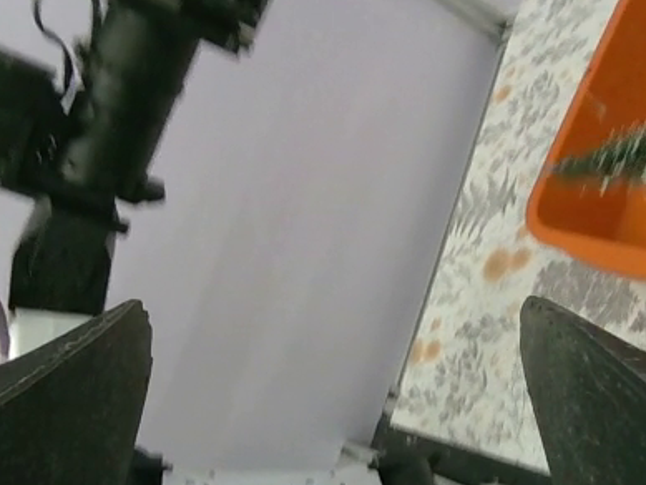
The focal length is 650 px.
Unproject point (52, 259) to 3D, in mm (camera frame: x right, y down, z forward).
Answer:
(-161, 10, 390)

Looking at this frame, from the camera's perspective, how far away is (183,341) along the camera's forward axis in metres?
0.85

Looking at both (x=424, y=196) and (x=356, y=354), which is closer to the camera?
(x=356, y=354)

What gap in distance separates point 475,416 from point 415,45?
0.60 metres

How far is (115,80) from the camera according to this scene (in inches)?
14.23

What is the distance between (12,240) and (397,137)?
0.57 metres

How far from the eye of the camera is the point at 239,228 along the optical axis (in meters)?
0.89

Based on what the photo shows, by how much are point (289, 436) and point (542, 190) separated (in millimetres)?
491

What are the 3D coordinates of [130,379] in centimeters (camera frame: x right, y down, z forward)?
(-3.8, 2.7, 13.1)

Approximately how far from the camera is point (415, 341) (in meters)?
0.91

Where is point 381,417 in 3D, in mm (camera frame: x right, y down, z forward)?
(82, 247, 922)

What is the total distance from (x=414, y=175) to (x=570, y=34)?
0.31 metres

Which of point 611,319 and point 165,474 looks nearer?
point 165,474

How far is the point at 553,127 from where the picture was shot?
0.85m

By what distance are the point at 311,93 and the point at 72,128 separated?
0.61 metres

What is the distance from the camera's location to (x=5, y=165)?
1.200 feet

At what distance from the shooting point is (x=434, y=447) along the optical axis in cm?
78.8

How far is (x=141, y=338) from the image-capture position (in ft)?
0.46

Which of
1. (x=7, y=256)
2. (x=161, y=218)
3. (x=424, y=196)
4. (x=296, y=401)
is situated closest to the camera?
(x=7, y=256)

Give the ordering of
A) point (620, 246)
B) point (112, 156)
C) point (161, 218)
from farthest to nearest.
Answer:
point (161, 218) → point (620, 246) → point (112, 156)

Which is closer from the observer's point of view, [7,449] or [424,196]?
[7,449]

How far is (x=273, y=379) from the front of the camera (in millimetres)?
900

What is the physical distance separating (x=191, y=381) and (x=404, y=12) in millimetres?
655
